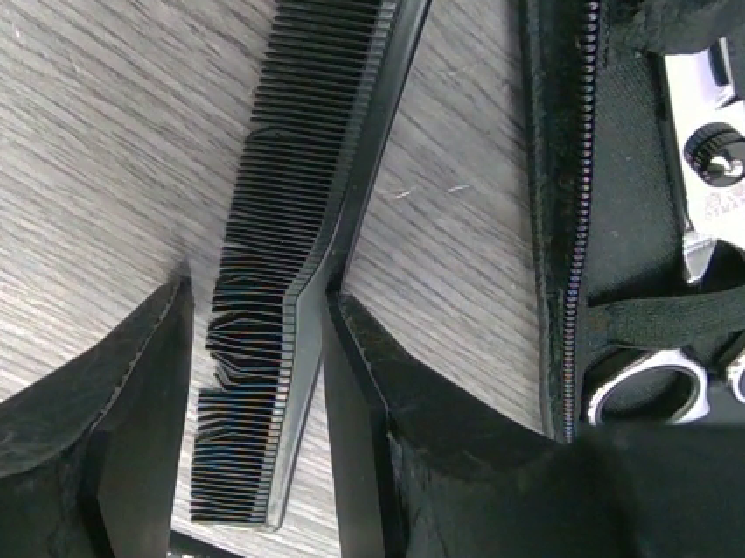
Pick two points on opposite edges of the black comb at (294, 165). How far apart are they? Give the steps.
Actual size ≈ 2.3 cm
Opposite edges: (243, 152), (372, 186)
Size in pixels = √((372 - 243)² + (186 - 152)²) = 133 px
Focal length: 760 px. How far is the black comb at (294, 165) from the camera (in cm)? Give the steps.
Depth = focal length · actual size / size in pixels = 760 · 2.3 / 133 = 13.1 cm
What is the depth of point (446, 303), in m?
0.156
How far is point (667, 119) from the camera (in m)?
0.118
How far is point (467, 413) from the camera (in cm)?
8.5
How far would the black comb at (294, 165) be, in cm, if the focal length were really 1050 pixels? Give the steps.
Depth = focal length · actual size / size in pixels = 1050 · 2.3 / 133 = 18.2 cm
